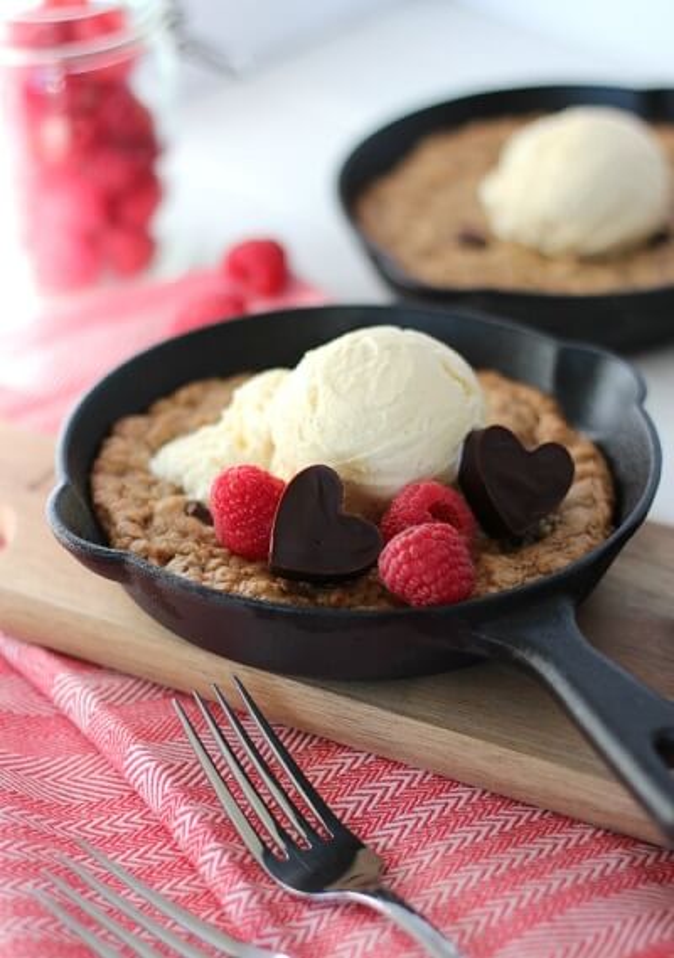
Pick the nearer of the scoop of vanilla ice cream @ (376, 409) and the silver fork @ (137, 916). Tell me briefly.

It's the silver fork.

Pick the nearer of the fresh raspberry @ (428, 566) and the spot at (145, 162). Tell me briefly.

It's the fresh raspberry @ (428, 566).

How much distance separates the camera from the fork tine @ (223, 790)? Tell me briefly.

Its depth is about 50.9 cm.

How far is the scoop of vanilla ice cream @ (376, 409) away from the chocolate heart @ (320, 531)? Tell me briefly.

They're about 4.4 cm apart.

